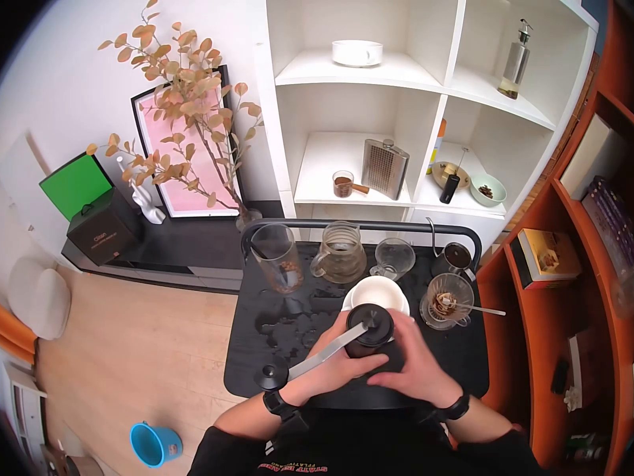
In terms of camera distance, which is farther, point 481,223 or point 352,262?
point 481,223

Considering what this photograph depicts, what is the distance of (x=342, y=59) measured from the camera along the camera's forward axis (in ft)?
1.40

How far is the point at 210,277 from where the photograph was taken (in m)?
1.21

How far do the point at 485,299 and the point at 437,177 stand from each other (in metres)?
0.59

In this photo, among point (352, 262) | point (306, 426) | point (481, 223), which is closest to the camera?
point (306, 426)

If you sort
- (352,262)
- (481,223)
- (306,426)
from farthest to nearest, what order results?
(481,223) → (352,262) → (306,426)

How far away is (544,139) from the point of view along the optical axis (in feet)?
1.32

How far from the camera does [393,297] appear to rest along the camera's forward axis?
0.44 meters

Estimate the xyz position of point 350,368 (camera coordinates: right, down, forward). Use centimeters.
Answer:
(3.9, 15.9, 26.5)

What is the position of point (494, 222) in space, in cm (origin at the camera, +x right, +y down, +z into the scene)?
(59.5, -5.9, 65.9)

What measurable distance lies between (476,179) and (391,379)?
0.68 m

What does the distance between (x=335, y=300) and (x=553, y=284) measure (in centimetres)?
76.0

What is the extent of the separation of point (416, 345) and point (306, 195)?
53.3cm

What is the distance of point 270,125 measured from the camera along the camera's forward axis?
19.66 inches

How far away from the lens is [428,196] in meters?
0.67

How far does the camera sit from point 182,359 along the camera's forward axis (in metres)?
1.15

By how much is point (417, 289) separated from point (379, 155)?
354mm

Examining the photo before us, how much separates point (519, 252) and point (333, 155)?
74.4 centimetres

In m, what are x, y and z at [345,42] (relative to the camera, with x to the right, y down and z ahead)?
(0.049, -0.428, 0.403)

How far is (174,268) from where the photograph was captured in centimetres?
118.2

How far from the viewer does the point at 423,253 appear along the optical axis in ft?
1.88
